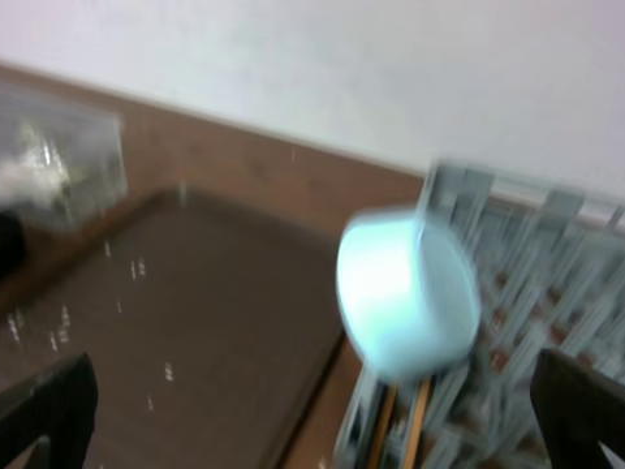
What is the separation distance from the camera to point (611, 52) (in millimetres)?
470

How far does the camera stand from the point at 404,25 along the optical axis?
1.769 ft

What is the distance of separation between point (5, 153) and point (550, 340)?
734mm

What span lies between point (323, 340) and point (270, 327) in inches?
2.08

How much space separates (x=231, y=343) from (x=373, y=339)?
18.0cm

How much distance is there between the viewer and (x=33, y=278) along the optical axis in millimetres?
438

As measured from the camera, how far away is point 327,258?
1.592 feet

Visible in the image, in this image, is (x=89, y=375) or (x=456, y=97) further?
(x=456, y=97)

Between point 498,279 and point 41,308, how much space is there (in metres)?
0.469

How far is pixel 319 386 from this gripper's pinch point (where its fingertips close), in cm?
28.6

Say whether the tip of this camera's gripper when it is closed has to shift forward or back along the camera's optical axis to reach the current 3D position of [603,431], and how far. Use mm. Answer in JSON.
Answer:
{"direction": "back", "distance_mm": 29}

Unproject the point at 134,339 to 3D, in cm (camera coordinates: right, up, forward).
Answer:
(-16.2, -9.6, 38.6)

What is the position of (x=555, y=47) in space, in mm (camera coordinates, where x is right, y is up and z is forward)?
(286, 220, 488)

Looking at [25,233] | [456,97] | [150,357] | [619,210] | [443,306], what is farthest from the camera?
[456,97]

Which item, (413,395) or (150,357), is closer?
(413,395)

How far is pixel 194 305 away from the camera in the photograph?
1.382ft

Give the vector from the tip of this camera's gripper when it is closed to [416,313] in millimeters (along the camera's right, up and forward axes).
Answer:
(60, -12, 152)

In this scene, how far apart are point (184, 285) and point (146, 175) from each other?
0.230 metres

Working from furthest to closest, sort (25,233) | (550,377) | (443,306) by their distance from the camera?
(25,233) → (443,306) → (550,377)

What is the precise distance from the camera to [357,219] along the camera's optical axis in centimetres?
55.1

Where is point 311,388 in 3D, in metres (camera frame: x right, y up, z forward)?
(0.000, -0.132, 0.361)

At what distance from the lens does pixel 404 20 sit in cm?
53.6

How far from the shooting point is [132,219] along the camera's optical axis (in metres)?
0.514

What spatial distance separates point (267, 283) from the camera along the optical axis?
0.451m

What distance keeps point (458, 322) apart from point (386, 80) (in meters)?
0.421

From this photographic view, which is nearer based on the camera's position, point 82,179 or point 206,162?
point 82,179

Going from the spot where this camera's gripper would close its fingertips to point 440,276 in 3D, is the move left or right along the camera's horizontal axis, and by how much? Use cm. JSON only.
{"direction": "right", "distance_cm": 8.2}
